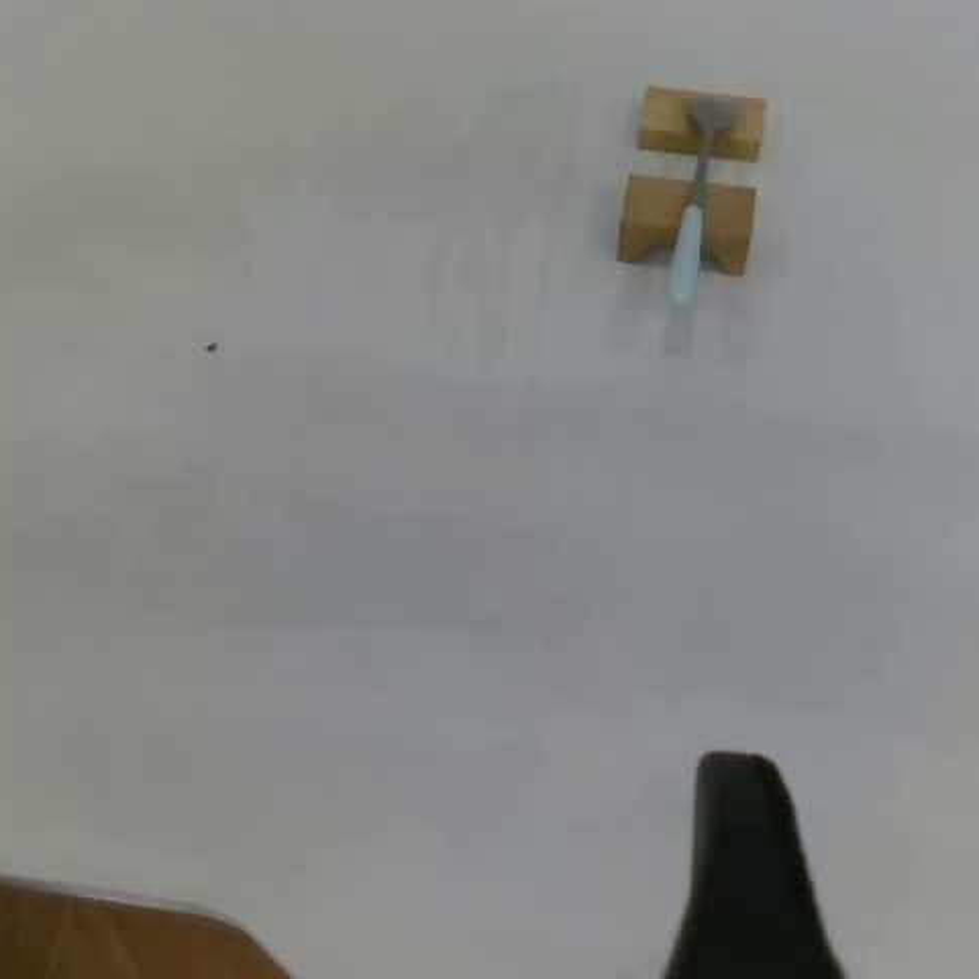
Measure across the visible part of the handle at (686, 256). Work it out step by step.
Physical size: about 4.9 cm
Edges: (679, 308), (693, 205)
Size in pixels = sqrt((693 - 679)^2 + (308 - 205)^2) = 104 px
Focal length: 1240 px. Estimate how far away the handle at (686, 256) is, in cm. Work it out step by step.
Distance = focal length * physical size / size in pixels = 1240 * 4.9 / 104 = 58.4 cm
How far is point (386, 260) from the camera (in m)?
0.59
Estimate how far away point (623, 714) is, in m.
0.48
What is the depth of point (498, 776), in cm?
47.1
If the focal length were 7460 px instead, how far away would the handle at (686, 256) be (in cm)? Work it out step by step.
Distance = focal length * physical size / size in pixels = 7460 * 4.9 / 104 = 351.5 cm
